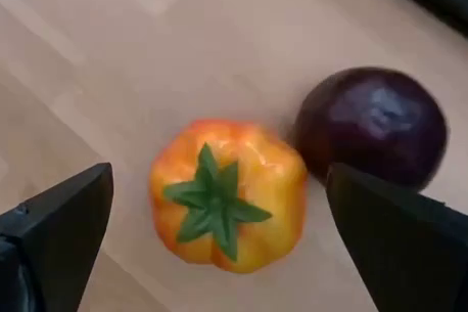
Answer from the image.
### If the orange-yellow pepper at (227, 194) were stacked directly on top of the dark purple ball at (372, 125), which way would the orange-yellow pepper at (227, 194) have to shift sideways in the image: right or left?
right

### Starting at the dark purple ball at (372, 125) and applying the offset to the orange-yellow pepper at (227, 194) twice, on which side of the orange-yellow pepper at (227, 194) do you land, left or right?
left

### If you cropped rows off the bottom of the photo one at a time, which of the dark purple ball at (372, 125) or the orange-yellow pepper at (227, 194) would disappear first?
the orange-yellow pepper

